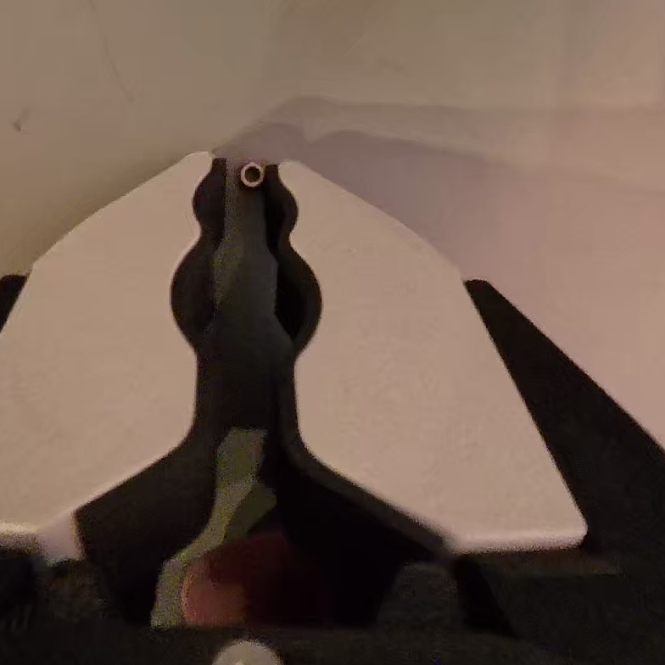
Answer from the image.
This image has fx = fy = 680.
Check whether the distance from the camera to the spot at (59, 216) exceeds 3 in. Yes.
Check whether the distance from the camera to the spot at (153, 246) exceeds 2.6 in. Yes.
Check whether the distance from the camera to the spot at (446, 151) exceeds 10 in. No.
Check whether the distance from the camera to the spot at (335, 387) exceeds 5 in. No.
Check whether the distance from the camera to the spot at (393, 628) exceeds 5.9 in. No.
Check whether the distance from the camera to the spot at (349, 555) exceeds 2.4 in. Yes.
